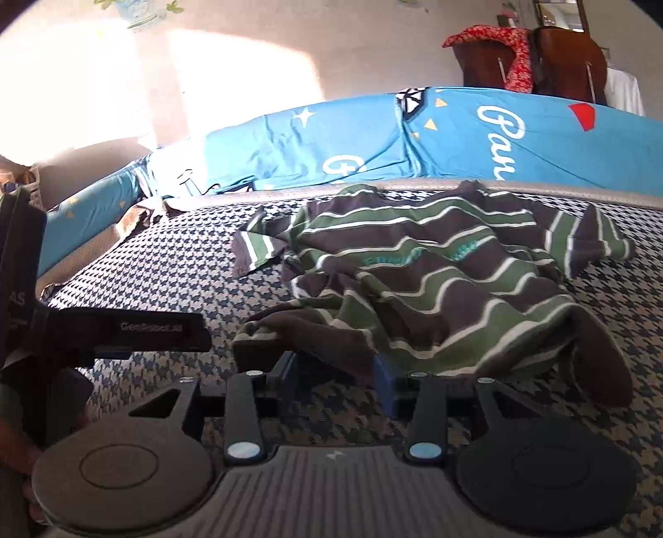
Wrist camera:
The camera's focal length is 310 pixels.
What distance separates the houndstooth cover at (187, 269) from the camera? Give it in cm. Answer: 43.2
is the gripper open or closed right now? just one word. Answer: open
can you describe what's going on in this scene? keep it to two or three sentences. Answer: a crumpled striped long-sleeved top is lying on a surface covered in black and white patterned fabric, with a blue printed fabric barrier behind it. the dark jaws of a gripper are in the foreground. further back there's a pale floor with patches of bright light and some brown furniture with a red patterned cloth over it.
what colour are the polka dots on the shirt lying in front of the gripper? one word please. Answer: none
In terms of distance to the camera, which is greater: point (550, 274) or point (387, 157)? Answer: point (387, 157)
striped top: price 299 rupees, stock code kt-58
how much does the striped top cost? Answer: 299 rupees
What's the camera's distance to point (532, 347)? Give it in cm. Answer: 14.0
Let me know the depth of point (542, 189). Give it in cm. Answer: 40.1
